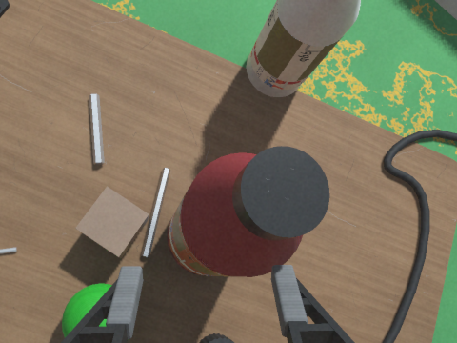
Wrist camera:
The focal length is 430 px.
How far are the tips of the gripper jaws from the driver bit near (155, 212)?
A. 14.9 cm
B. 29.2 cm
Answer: A.
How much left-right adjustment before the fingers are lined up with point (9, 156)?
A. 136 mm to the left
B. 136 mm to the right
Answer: A.
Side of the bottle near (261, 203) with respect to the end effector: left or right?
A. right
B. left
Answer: A.
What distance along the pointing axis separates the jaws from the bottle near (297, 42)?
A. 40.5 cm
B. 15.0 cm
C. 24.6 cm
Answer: B.
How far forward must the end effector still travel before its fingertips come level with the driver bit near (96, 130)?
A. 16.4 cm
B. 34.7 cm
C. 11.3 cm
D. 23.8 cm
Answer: A.
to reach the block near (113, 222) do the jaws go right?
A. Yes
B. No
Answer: B.
